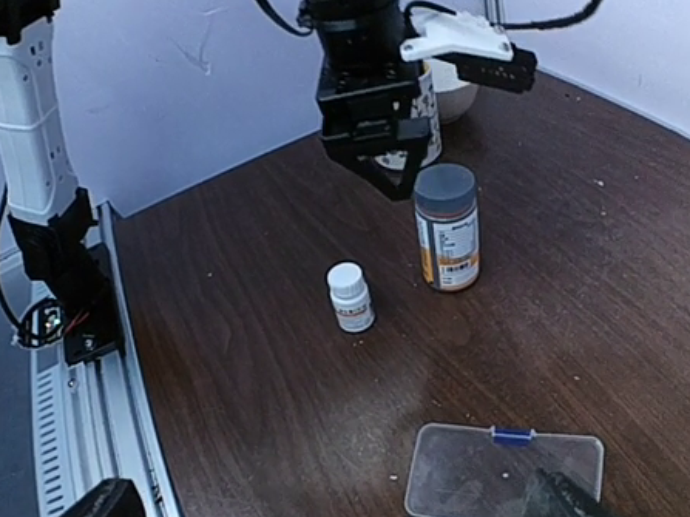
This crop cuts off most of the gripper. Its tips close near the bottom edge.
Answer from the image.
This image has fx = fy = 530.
- Distance of the grey cap from the lens? (Unit: millimetres)
- The grey cap sits about 413 millimetres away.
- lateral offset of the white bottle near (345, 280) from the gripper fingers? (Unit: millimetres)
- Something like 15 millimetres to the right.
- What left-right shift would put the TCP in line with the grey cap? (Unit: millimetres)
- Roughly 95 millimetres to the right for the grey cap.
- I need the approach-axis distance from the fingertips to the white bottle near (345, 280). (Unit: millimetres)
- Approximately 317 millimetres.
